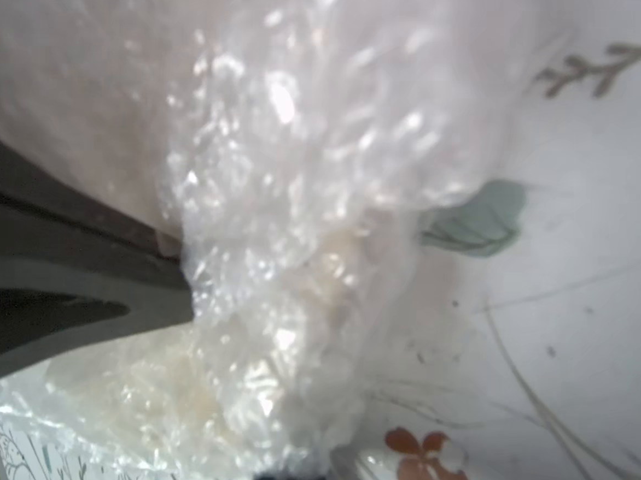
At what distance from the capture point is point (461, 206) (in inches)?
2.93

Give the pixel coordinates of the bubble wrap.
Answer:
[297, 161]

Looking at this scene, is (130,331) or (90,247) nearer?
(90,247)

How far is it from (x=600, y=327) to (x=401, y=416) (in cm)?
4.1

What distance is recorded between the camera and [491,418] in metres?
0.074

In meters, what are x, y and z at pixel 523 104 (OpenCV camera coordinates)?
(0.035, -0.022, 0.068)

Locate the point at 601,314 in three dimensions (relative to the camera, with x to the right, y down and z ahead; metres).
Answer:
(0.046, 0.012, 0.065)

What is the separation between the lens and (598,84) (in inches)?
2.49

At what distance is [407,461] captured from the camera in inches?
3.29

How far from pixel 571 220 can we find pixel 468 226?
16 millimetres

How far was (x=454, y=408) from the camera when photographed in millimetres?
77

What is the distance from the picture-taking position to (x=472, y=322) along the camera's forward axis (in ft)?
0.245

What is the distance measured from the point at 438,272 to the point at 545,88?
0.115 ft

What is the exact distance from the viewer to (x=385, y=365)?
85 millimetres

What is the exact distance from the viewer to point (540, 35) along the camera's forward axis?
2.62 inches
